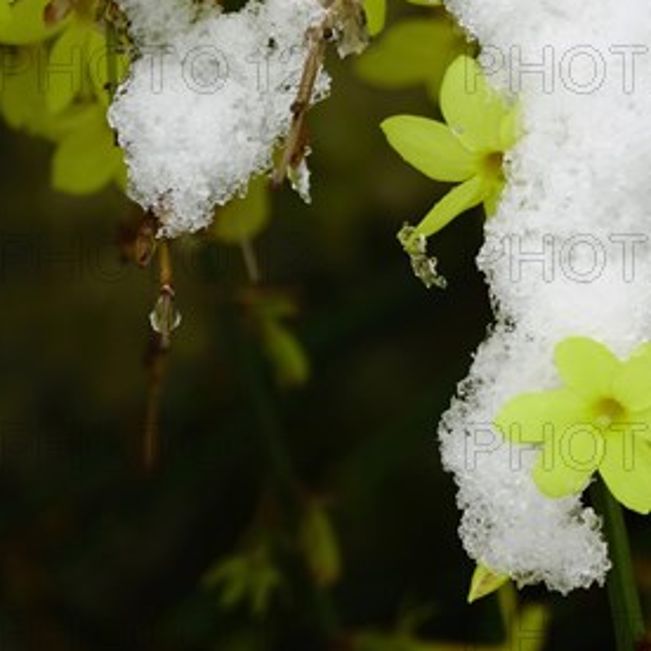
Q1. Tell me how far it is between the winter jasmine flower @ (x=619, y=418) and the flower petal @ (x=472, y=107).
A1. About 41 mm

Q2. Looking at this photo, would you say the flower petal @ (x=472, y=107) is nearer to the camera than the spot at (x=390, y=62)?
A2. Yep

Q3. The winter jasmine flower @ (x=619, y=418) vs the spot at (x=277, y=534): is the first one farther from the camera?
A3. Nope

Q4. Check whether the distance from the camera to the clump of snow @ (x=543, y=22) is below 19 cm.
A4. Nope

